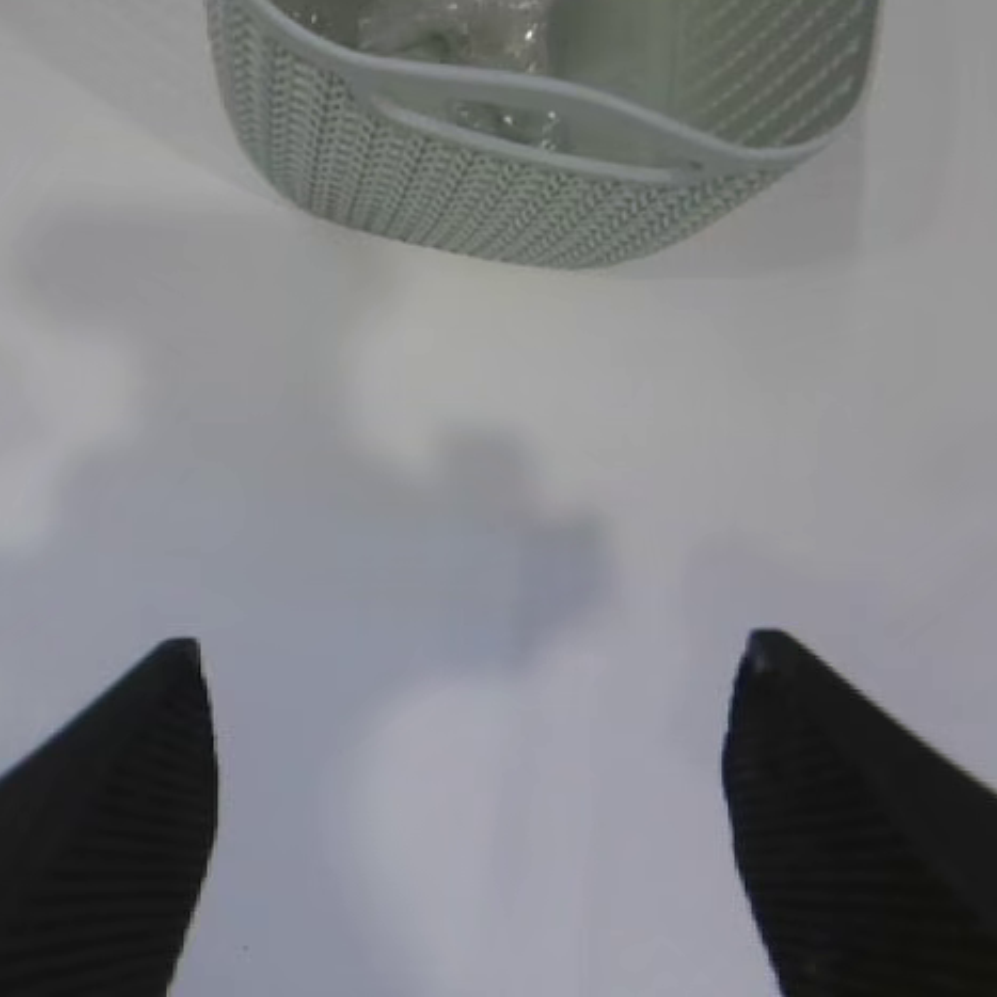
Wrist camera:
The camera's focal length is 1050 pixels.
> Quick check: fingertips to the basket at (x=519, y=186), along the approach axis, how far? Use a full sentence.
To be level with the basket, the gripper must still advance 13.7 cm.
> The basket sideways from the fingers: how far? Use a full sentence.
Taken left-right from the claw, the basket is located 1.4 cm right.
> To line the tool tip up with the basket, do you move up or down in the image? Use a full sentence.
As shown by the wrist cam, the gripper reaches the basket in aim by moving up.
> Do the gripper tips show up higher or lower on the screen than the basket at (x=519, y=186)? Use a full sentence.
The gripper tips are lower in the image.
